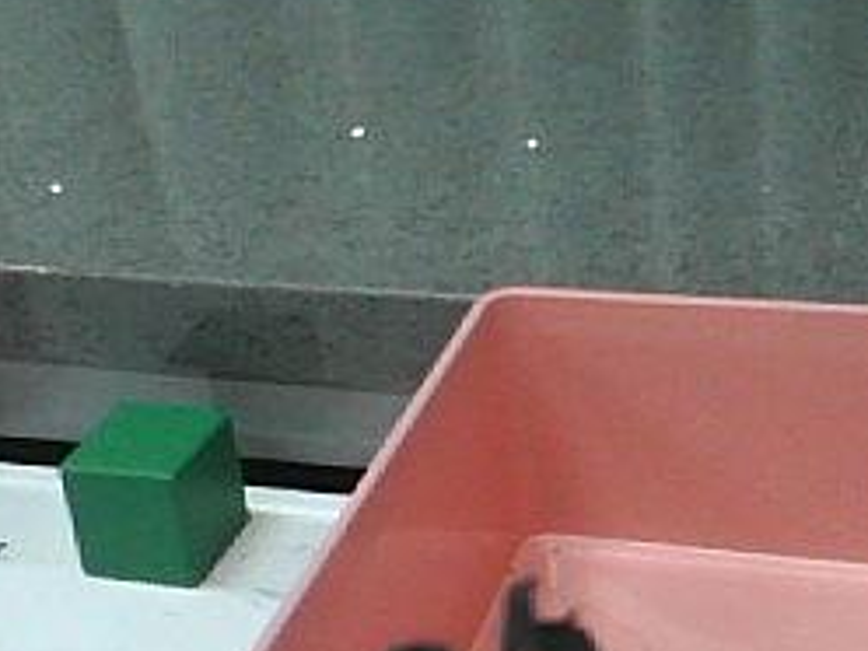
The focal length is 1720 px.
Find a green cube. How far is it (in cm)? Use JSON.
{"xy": [159, 498], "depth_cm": 62.6}
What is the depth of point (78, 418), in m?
0.718
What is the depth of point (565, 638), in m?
0.110
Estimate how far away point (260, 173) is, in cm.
76.1
